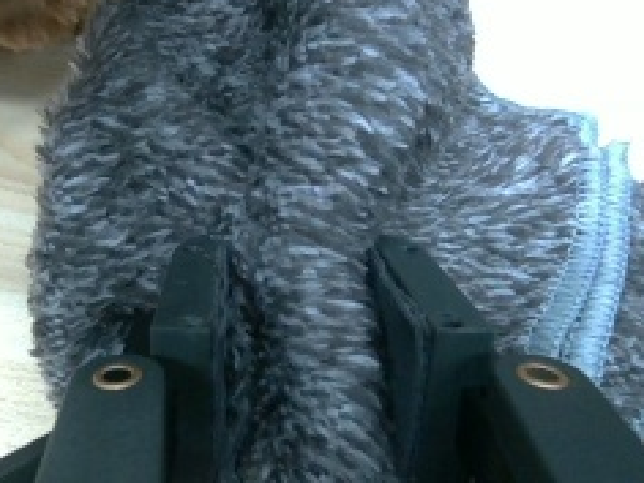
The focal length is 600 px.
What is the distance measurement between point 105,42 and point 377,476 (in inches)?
3.49

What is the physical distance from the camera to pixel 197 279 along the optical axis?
0.083 m

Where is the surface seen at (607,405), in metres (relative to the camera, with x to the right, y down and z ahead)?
(0.031, 0.018, 0.069)

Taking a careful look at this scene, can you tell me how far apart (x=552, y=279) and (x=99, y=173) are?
0.260 ft

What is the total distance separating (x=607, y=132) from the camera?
0.576ft

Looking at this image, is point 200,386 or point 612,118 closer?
point 200,386

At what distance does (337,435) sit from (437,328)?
0.022 meters

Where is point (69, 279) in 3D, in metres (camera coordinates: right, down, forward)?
(-0.042, 0.006, 0.094)

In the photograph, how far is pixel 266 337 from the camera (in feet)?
0.295

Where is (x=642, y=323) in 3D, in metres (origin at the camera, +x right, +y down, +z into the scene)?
(0.055, 0.014, 0.112)

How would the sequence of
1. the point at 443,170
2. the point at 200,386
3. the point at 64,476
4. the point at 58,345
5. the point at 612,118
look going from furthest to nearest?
the point at 612,118 → the point at 443,170 → the point at 58,345 → the point at 200,386 → the point at 64,476

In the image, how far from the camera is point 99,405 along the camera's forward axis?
62 mm

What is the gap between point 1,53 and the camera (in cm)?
15.5

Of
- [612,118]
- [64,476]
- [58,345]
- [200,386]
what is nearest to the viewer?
[64,476]

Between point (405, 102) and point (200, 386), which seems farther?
point (405, 102)

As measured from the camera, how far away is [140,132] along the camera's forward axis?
0.099m

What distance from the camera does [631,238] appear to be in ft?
0.390

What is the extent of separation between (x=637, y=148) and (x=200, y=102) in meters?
0.128

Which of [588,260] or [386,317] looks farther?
[588,260]

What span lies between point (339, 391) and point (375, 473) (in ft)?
0.040

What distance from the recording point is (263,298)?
9.1cm

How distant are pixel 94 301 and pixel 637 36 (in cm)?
17.9

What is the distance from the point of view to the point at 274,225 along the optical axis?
0.093 m
